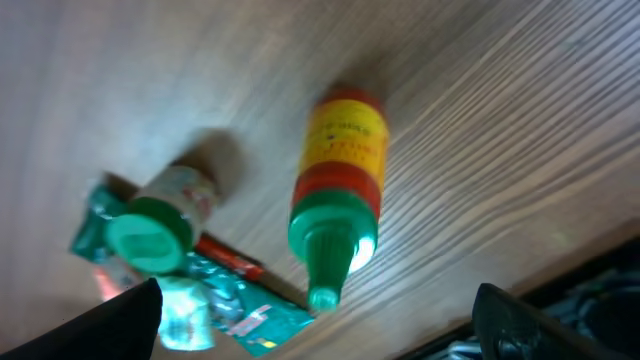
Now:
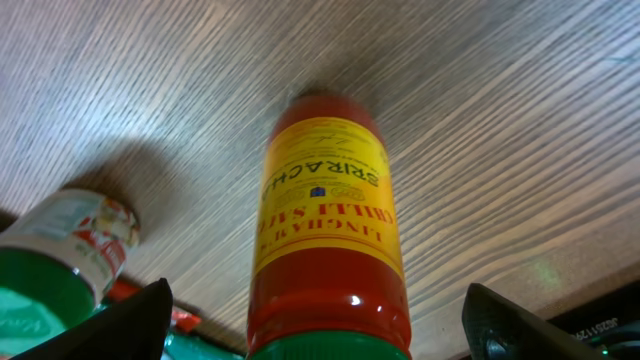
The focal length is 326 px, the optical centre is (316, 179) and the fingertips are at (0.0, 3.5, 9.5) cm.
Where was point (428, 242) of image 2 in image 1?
[437, 202]
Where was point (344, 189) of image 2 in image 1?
[345, 135]
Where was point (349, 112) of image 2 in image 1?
[357, 96]
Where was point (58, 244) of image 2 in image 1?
[173, 197]
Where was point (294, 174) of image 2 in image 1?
[319, 131]
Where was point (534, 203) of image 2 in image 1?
[524, 165]
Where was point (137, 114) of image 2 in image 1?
[219, 111]
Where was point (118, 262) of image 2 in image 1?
[207, 215]
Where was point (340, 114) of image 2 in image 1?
[352, 97]
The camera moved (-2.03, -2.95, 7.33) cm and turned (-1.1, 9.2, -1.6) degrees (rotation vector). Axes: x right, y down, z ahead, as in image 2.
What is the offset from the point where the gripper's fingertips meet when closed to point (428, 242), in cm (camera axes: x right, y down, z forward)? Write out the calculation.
Match in image 1: (437, 202)
Lens distortion: small
Corrected for the turn = (437, 202) rotated by (1.1, -9.2, 1.6) degrees = (380, 197)
Shift in x = 380 - 428 = -48 px
Pixels from centre = 380 - 316 = 64 px
Depth = (focal length * move right - pixels from centre * move ahead) / shift = (326 * (-2.03) - 64 * 7.33) / (-48) = (-661.78 - 469.12) / (-48) = -1130.9 / (-48) = 23.6 cm
Right of the camera = (x - centre x) * depth / focal length = (428 - 316) * 23.6 / 326 = 8.1 cm
Down from the camera = (y - centre y) * depth / focal length = (242 - 179) * 23.6 / 326 = 4.6 cm
From the fingertips = (right, down, depth) - fingertips = (8.1, 4.6, 23.6) - (0.0, 3.5, 9.5) = (8.1, 1.1, 14.1) cm
Between the fingers? no
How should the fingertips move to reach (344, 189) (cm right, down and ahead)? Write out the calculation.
Match in image 1: (345, 135)
Lens distortion: small
Corrected for the turn = (345, 135) rotated by (1.1, -9.2, 1.6) degrees = (294, 129)
Shift in y = 129 - 189 = -60 px
Pixels from centre = 129 - 179 = -50 px
Depth = (focal length * move down - pixels from centre * move ahead) / shift = (326 * (-2.95) - (-50) * 7.33) / (-60) = (-961.7 - (-366.5)) / (-60) = -595.2 / (-60) = 9.9 cm
Right of the camera = (x - centre x) * depth / focal length = (344 - 316) * 9.9 / 326 = 0.9 cm
Down from the camera = (y - centre y) * depth / focal length = (189 - 179) * 9.9 / 326 = 0.3 cm
From the fingertips = (right, down, depth) - fingertips = (0.9, 0.3, 9.9) - (0.0, 3.5, 9.5) = (0.9, -3.2, 0.4) cm
Between the fingers? no
